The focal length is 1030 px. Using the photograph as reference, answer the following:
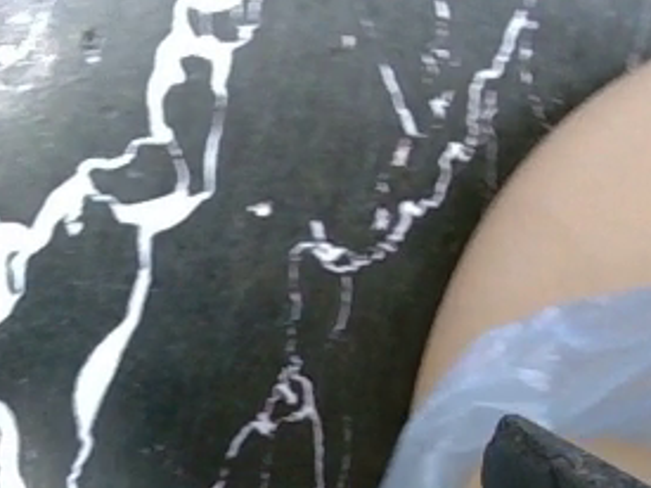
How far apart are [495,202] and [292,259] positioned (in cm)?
4.9

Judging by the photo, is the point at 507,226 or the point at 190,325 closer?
the point at 190,325

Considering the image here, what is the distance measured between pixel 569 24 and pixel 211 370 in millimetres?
123

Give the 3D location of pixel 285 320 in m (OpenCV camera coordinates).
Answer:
(-0.009, 0.016, 0.214)

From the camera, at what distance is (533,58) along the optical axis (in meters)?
0.251

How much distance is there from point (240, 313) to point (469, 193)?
0.219 feet

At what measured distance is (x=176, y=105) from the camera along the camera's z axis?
0.192m

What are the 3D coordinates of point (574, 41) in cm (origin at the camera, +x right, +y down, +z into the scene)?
(5.9, -4.8, 25.9)

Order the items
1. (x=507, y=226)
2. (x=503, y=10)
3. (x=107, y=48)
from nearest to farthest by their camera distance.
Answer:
(x=107, y=48)
(x=507, y=226)
(x=503, y=10)

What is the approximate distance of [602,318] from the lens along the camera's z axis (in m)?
0.163

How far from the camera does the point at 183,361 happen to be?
199 mm

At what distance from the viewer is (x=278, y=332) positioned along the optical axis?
0.699 feet

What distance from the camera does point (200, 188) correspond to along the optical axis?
0.197 meters

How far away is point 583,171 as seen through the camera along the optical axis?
21.5 cm

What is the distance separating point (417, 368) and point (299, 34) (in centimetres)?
8.2

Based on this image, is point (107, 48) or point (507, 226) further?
point (507, 226)

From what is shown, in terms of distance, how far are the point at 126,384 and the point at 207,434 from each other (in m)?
0.022

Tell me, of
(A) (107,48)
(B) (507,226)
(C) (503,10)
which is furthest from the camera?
(C) (503,10)

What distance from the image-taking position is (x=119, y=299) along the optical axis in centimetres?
18.9

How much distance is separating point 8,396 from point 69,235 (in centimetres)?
3.1

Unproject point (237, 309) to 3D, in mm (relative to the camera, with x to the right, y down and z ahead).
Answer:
(-18, 13, 206)

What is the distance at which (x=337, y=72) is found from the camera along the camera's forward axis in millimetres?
215

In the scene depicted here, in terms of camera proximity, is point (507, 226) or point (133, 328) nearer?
point (133, 328)
